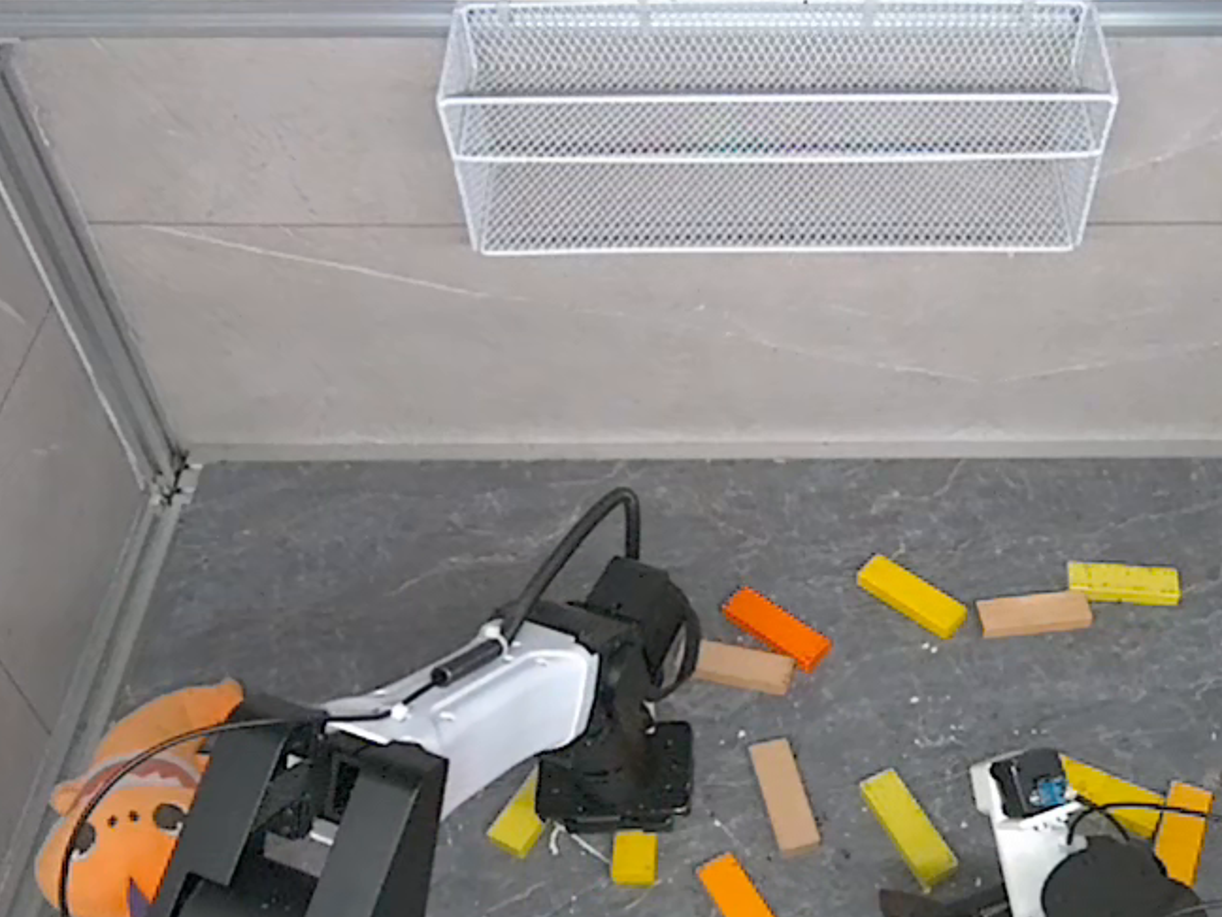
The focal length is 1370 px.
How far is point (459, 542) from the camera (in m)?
1.173
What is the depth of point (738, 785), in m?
1.016
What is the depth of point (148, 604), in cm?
115.2
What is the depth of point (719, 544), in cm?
116.7
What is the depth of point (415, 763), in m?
0.556
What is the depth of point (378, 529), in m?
1.181
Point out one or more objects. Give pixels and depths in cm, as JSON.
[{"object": "tan block", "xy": [1051, 608], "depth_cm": 112.0}]
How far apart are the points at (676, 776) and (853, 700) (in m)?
0.215
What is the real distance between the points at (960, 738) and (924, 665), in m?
0.074
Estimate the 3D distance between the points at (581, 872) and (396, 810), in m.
0.456
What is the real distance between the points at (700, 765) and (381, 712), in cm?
46.8
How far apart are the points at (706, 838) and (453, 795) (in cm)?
40.8
